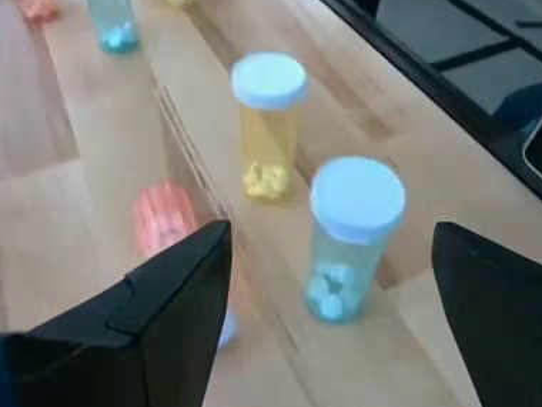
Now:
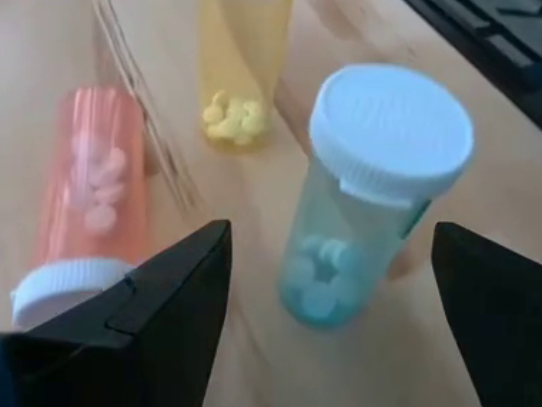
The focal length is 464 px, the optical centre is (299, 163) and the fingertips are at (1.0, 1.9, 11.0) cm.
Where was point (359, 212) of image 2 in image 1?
[345, 248]
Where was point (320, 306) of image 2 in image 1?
[332, 310]
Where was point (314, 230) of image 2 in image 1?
[323, 260]
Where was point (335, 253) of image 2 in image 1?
[340, 274]
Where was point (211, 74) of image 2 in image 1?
[248, 148]
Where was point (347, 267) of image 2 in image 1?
[348, 283]
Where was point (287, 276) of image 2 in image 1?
[309, 291]
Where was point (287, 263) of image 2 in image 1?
[308, 282]
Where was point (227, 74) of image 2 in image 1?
[259, 148]
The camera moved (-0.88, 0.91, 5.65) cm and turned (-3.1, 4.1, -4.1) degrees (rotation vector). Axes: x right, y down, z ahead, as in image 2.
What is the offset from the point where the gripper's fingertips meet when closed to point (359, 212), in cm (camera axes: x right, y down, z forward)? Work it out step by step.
Same point in image 1: (345, 248)
Lens distortion: small
Corrected for the turn = (345, 248) rotated by (3.1, -4.1, 4.1) degrees = (306, 224)
Disparity in x = 306 − 359 = -53 px
Pixels from centre = 306 − 299 = 7 px
Depth = (focal length × move right − pixels from centre × move ahead) ÷ disparity = (464 × (-0.88) − 7 × 5.65) ÷ (-53) = (-408.32 − 39.55) ÷ (-53) = -447.87 ÷ (-53) = 8.5 cm
Right of the camera = (x − centre x) × depth ÷ focal length = (359 − 299) × 8.5 ÷ 464 = 1.1 cm
Down from the camera = (y − centre y) × depth ÷ focal length = (212 − 163) × 8.5 ÷ 464 = 0.9 cm
From the fingertips = (right, down, depth) − fingertips = (1.1, 0.9, 8.5) − (1.0, 1.9, 11.0) = (0.1, -1.0, -2.5) cm
Between the fingers? no
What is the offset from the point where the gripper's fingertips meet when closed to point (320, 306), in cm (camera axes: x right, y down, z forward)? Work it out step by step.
Same point in image 1: (332, 310)
Lens distortion: small
Corrected for the turn = (332, 310) rotated by (3.1, -4.1, 4.1) degrees = (289, 283)
Disparity in x = 289 − 320 = -31 px
Pixels from centre = 289 − 299 = -10 px
Depth = (focal length × move right − pixels from centre × move ahead) ÷ disparity = (464 × (-0.88) − (-10) × 5.65) ÷ (-31) = (-408.32 − (-56.5)) ÷ (-31) = -351.82 ÷ (-31) = 11.3 cm
Right of the camera = (x − centre x) × depth ÷ focal length = (320 − 299) × 11.3 ÷ 464 = 0.5 cm
Down from the camera = (y − centre y) × depth ÷ focal length = (306 − 163) × 11.3 ÷ 464 = 3.5 cm
From the fingertips = (right, down, depth) − fingertips = (0.5, 3.5, 11.3) − (1.0, 1.9, 11.0) = (-0.5, 1.6, 0.3) cm
Between the fingers? maybe
